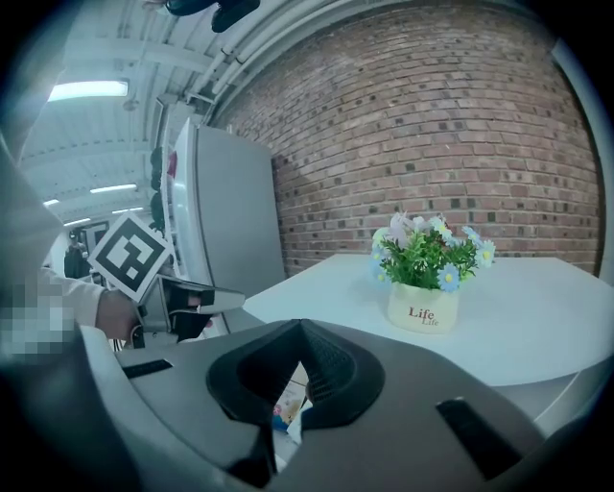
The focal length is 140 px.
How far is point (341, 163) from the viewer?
0.69m

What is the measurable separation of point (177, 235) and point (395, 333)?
114.9 cm

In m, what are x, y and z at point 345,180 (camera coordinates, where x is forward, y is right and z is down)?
(0.701, 0.206, -0.345)

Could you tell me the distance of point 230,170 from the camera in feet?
2.15

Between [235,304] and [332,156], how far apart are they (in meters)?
0.81

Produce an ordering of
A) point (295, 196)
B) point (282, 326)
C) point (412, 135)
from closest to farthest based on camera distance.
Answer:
point (282, 326) → point (412, 135) → point (295, 196)

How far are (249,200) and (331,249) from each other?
0.54m

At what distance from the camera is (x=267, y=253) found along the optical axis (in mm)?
883

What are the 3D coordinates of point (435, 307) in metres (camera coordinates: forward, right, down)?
(0.161, 0.188, 0.088)

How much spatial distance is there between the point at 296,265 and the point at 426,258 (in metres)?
0.88

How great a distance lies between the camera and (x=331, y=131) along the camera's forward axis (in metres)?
0.67

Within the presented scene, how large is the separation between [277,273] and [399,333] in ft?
2.77

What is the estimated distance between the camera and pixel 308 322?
9.8 centimetres

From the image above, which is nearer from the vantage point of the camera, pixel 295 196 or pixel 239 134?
pixel 295 196

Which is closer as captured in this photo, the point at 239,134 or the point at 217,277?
the point at 217,277

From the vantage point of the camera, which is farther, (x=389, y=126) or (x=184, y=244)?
(x=184, y=244)

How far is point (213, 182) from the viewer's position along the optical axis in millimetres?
589

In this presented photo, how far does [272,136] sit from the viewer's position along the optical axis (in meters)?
0.90

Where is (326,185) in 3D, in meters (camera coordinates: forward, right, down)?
(0.768, 0.114, -0.338)

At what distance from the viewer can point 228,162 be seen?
64.0 centimetres

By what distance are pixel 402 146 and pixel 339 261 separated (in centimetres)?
61.6

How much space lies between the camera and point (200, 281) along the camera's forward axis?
0.60m

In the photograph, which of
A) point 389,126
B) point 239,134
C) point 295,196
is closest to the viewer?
point 389,126
